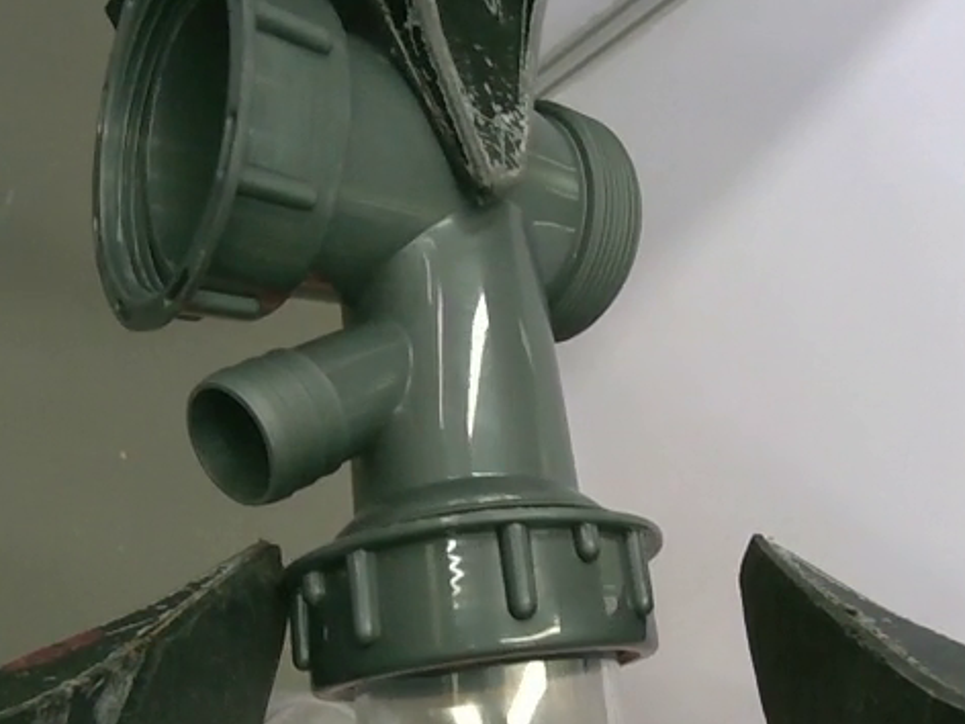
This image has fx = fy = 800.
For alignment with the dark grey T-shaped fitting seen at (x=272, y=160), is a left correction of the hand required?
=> Yep
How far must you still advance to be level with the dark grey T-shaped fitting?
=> 3.0cm
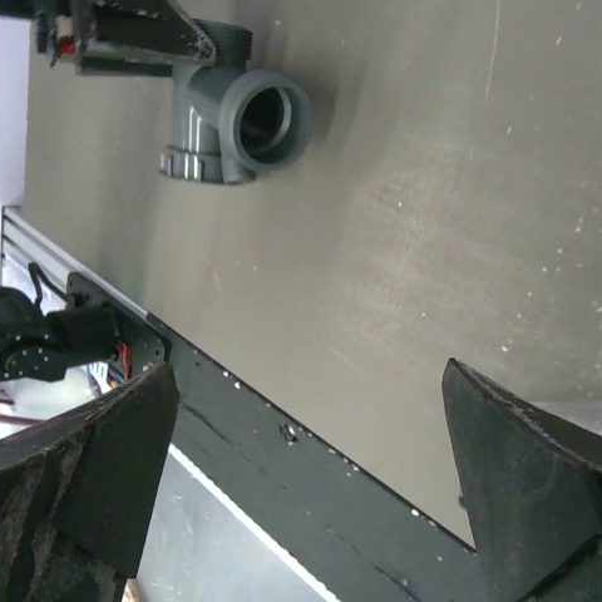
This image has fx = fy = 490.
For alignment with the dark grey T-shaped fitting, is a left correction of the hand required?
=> Yep
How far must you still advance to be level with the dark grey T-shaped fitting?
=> 21.3cm
